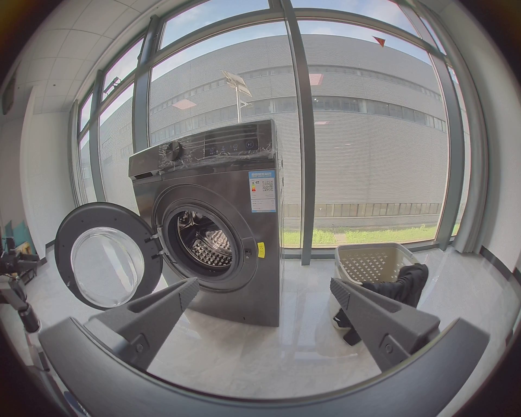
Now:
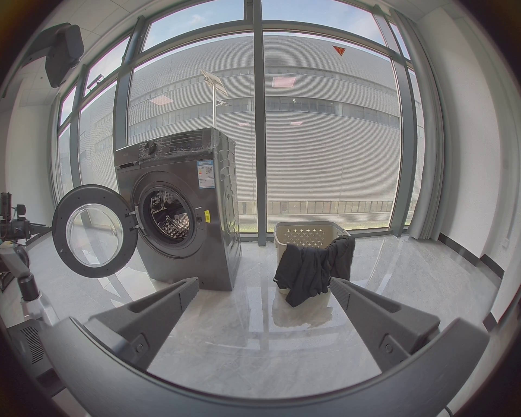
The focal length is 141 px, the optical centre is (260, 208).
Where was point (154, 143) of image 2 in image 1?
[179, 144]
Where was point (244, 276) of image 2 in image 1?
[290, 305]
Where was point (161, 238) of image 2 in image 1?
[195, 267]
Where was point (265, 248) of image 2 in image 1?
[309, 267]
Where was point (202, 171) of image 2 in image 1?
[257, 187]
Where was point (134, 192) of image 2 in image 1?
[155, 211]
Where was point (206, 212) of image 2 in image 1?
[260, 244]
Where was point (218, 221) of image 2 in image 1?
[276, 254]
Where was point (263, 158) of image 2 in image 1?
[313, 164]
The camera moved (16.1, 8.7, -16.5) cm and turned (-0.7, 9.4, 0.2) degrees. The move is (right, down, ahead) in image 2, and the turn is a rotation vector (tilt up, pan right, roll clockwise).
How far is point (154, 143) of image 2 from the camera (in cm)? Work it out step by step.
In image 1: (179, 144)
Lens distortion: too large to triangulate
Depth by eye ≈ 48.6 cm
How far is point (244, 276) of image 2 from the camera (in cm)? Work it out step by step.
In image 1: (290, 305)
Lens distortion: too large to triangulate
Depth by eye ≈ 87.2 cm
